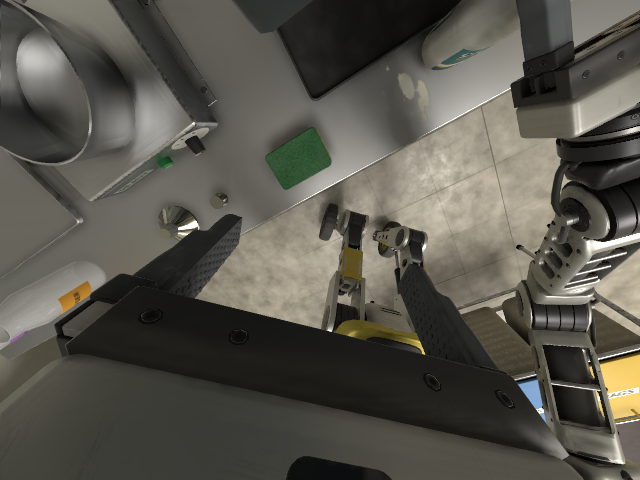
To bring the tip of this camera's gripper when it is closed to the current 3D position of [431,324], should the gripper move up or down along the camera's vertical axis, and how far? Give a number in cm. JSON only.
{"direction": "down", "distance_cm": 3.3}

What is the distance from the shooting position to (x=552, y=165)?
119.8 centimetres

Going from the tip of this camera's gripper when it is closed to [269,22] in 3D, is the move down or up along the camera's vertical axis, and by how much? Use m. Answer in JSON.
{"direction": "up", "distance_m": 0.151}

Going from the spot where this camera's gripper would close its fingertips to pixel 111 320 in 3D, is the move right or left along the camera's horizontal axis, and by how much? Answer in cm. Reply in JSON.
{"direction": "left", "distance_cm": 4.8}

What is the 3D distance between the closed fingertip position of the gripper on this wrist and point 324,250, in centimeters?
132.8

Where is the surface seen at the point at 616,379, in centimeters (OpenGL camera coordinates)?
(108.5, -51.1, -84.4)

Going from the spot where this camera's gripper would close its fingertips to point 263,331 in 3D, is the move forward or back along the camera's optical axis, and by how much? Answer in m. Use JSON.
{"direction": "back", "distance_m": 0.094}

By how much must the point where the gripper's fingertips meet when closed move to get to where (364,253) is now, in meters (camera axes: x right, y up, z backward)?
(0.282, -0.077, -1.322)

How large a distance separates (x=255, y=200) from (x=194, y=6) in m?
0.282

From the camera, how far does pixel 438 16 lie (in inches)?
12.27

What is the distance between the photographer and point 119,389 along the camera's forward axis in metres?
0.040

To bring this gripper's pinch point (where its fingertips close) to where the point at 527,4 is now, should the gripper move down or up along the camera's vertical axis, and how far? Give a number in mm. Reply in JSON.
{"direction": "up", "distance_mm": 162}

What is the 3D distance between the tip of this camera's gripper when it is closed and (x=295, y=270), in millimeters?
1426

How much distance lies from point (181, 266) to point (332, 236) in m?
1.350

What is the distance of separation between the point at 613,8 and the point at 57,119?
0.763 m

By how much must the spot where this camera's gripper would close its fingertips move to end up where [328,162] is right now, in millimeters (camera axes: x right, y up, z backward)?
(11, 134, -220)

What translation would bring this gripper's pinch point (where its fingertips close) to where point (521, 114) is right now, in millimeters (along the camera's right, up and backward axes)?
(162, 112, -36)

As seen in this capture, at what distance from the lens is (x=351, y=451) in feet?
0.134

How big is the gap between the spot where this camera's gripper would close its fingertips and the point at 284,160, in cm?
26.8

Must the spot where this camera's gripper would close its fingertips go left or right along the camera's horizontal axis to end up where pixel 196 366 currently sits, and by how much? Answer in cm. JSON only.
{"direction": "left", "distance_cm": 2.8}
